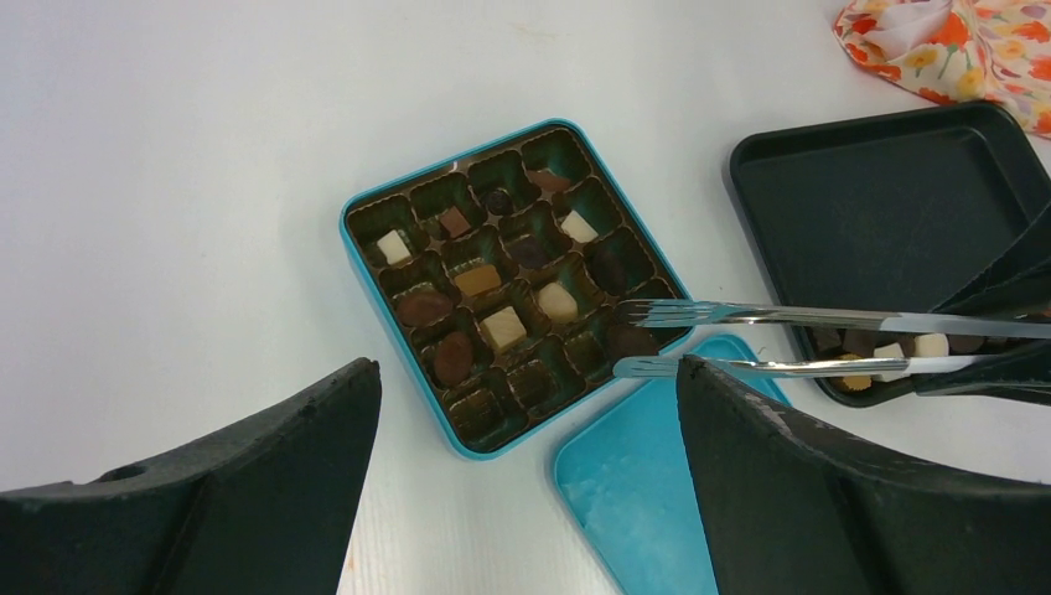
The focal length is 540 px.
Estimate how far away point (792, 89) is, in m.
0.516
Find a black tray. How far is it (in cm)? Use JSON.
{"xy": [888, 201], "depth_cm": 49.8}
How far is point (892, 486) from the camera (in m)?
0.062
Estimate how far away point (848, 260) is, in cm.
46.7
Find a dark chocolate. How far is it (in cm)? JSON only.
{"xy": [454, 353], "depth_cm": 34.9}
